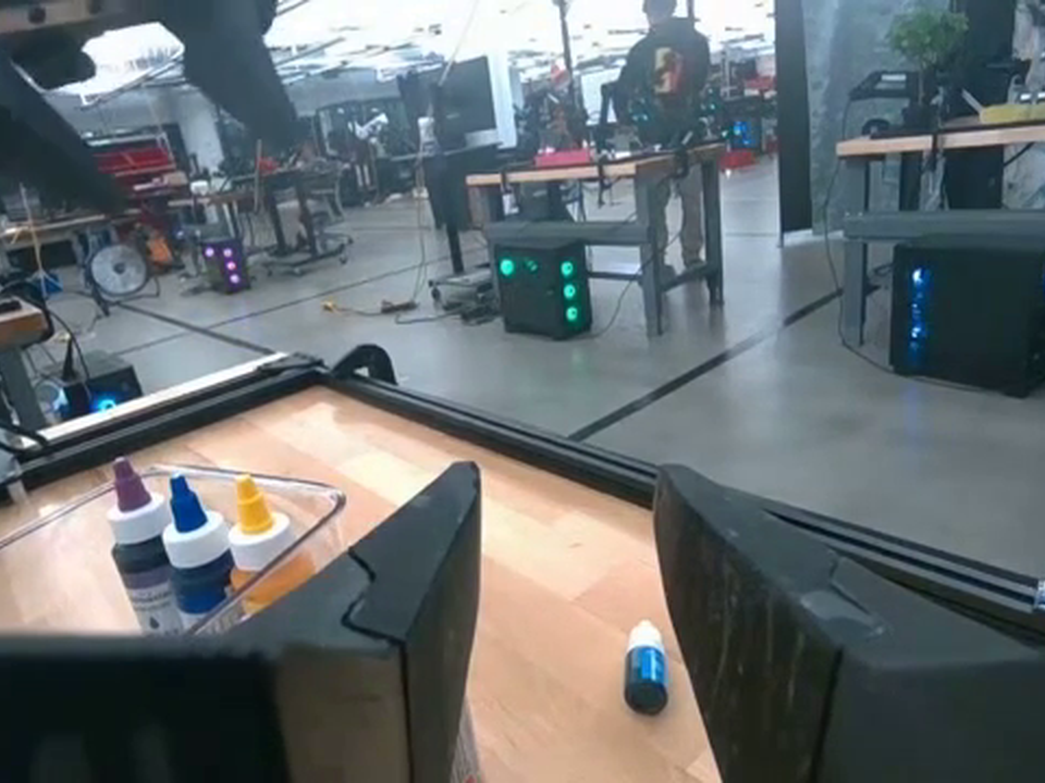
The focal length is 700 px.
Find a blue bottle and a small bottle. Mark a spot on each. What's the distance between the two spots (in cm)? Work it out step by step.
Blue bottle: pixel (197, 536), depth ≈ 31.1 cm
Small bottle: pixel (645, 664), depth ≈ 30.9 cm
Gap across the image ≈ 20.7 cm
Depth gap = 31.1 − 30.9 = 0.2 cm
Straight-line distance = √(gap across the image² + depth gap²) = √(20.7² + 0.2²) = 20.7 cm
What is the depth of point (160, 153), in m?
4.851
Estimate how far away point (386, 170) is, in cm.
515.4
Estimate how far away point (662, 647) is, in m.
0.335
